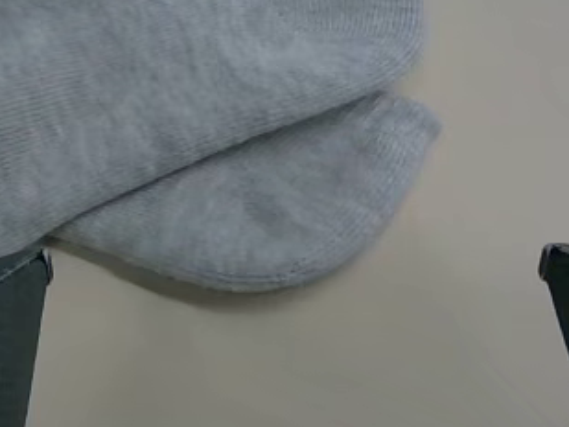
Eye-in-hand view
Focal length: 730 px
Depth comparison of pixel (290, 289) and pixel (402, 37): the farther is pixel (402, 37).
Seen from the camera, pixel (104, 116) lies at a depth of 6.1 inches.
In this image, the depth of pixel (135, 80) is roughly 6.3 inches.
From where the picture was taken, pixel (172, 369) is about 5.7 inches away.
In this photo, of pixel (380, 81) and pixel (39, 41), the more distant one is pixel (380, 81).
